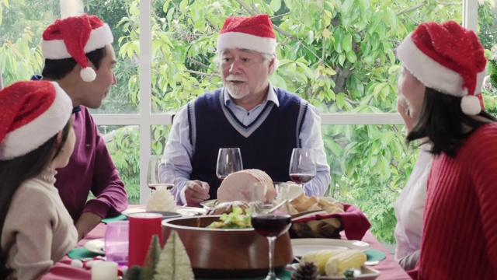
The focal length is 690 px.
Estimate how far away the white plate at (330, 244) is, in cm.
195.7
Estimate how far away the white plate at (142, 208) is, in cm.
254.7
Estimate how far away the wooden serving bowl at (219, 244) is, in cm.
156.2
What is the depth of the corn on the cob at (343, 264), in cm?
157.4
